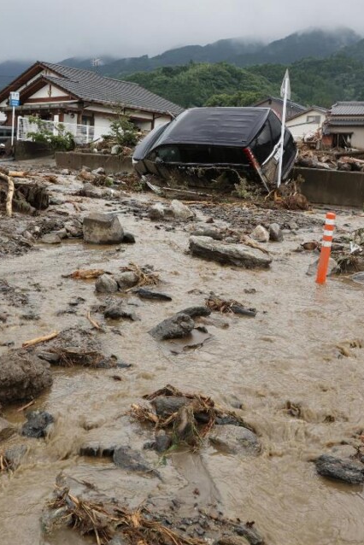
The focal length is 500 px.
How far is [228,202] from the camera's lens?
1154 cm

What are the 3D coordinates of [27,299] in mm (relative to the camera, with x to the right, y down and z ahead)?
(-1503, 256, 4887)

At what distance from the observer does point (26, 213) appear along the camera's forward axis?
8236 millimetres

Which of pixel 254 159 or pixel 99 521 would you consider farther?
pixel 254 159

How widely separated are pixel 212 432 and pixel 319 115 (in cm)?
4318

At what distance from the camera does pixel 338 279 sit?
260 inches

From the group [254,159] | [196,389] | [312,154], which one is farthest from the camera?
[312,154]

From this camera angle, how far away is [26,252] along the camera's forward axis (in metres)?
6.57

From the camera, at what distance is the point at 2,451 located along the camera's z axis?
2.69 m

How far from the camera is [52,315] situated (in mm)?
4562

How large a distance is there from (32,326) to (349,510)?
110 inches

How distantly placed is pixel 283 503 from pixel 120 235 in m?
5.33

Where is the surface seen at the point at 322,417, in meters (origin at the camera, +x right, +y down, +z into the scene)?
(0.88, 0.90, 3.29)

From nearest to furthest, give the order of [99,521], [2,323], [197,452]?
1. [99,521]
2. [197,452]
3. [2,323]

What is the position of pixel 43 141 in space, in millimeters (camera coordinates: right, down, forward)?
(-5814, -5499, 20494)

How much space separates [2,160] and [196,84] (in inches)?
1840

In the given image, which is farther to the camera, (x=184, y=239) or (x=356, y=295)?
(x=184, y=239)

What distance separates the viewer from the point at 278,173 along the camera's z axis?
12.3 meters

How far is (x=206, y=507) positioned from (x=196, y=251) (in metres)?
4.78

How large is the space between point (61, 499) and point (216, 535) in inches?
27.9

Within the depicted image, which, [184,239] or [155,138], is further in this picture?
[155,138]

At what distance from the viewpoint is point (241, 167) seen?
11.6 m

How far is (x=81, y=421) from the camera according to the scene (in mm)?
3041
